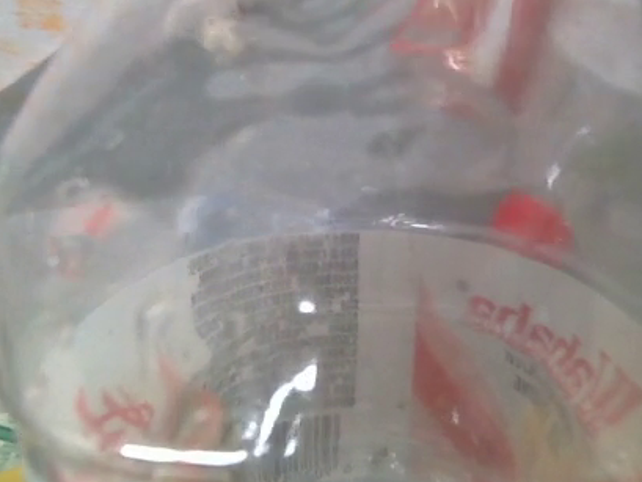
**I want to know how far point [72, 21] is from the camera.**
It's about 66.5 centimeters away.

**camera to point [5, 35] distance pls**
68.4 centimeters or so.

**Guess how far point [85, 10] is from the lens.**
Around 65.2 centimeters.

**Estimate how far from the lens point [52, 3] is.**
I'd estimate 64.5 centimeters.

